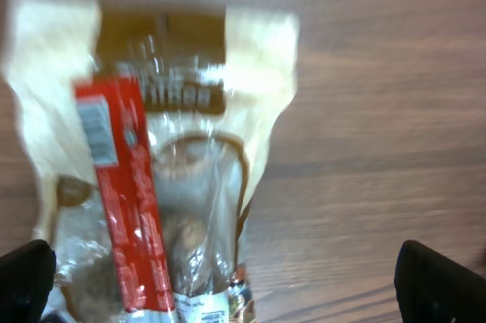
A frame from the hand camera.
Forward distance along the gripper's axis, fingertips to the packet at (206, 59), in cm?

11cm

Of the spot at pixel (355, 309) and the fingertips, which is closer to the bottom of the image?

the spot at pixel (355, 309)

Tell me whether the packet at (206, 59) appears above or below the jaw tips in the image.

above

